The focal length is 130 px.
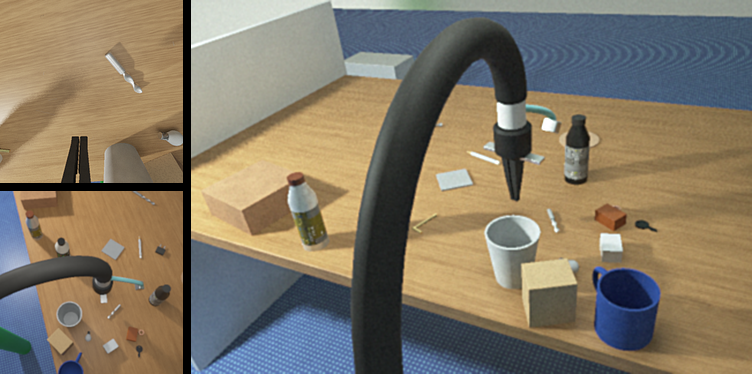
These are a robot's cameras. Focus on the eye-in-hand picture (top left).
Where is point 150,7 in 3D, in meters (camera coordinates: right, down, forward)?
(0.061, -0.088, 0.134)

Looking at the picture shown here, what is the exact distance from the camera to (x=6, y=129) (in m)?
0.222

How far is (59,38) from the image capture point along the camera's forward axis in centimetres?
14.6

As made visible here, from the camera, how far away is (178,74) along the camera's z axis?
173 millimetres

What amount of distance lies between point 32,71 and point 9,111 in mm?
88

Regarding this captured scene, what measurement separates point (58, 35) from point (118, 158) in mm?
206

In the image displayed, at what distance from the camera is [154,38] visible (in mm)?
149

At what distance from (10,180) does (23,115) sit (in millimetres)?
233

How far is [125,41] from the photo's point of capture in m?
0.150

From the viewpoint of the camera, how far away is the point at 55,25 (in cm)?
14.0

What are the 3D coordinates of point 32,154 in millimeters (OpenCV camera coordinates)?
(-124, 130, 259)

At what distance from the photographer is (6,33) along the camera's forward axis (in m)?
0.142

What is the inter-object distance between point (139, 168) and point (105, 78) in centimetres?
14.7

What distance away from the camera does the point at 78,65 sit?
0.164 metres

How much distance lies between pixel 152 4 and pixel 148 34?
28mm

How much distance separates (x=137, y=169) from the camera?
196mm

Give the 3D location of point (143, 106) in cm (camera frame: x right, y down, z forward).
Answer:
(8.0, 2.3, 20.0)

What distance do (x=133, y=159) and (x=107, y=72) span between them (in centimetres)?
15.1
